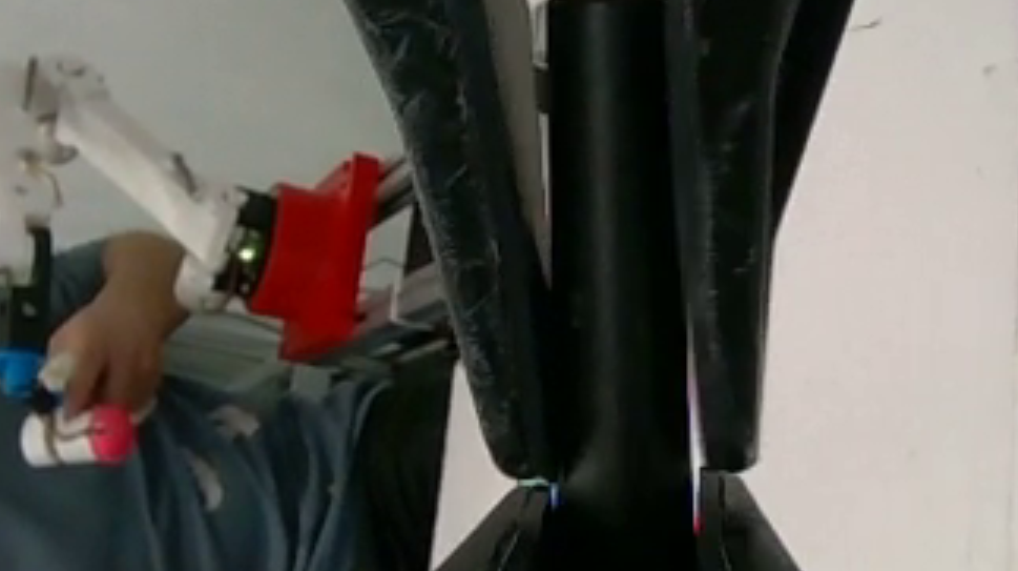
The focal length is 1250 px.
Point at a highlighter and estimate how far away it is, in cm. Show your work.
Pixel: (619, 266)
Edge pixels: (565, 411), (685, 405)
Span in pixels = √((685 - 565)² + (411 - 405)²) = 120 px
Real span ≈ 1.3 cm
Distance = focal length × real span / span in pixels = 1250 × 1.3 / 120 = 13.5 cm
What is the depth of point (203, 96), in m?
1.320
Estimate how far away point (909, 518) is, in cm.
42.9
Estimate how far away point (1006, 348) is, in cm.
40.7
